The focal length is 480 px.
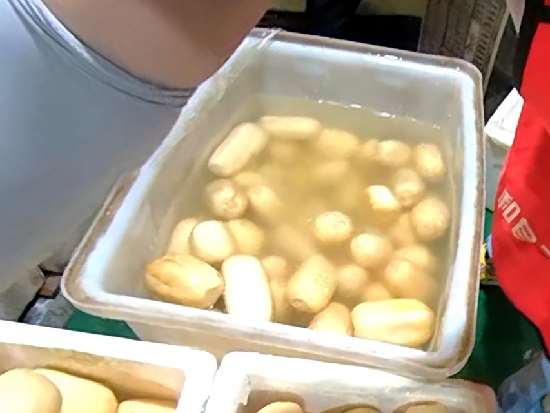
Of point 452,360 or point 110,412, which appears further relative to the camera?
point 110,412

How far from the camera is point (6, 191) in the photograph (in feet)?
0.890

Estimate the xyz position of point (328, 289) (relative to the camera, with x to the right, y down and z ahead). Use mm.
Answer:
(102, 154, 871)

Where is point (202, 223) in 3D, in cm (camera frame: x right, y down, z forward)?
(-12.6, 3.8, 94.5)

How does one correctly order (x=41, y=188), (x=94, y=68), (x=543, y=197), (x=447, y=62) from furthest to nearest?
(x=447, y=62)
(x=543, y=197)
(x=41, y=188)
(x=94, y=68)

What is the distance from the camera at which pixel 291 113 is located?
1173 millimetres

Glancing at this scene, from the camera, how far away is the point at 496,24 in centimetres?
134.7

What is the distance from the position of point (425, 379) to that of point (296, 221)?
525 millimetres

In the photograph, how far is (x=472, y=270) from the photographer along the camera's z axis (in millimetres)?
676

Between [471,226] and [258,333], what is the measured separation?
0.384 meters

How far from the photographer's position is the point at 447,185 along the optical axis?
107.1cm

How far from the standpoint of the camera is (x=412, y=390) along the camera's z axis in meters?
0.575

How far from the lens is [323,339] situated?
625 millimetres

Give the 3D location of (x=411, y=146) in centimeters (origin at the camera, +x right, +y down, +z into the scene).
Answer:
(33.4, -14.2, 115.5)

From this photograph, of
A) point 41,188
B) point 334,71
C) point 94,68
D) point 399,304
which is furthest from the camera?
point 334,71

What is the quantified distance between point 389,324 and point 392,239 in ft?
0.761

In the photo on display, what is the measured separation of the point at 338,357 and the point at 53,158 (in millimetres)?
441

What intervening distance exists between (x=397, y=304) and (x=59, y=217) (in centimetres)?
62.9

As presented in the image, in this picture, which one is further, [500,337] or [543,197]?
[500,337]

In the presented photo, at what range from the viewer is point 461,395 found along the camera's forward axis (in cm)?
55.8

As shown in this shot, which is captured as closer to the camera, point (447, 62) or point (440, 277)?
point (440, 277)

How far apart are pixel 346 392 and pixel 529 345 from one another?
2.392 feet

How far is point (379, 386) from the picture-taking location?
58.7cm
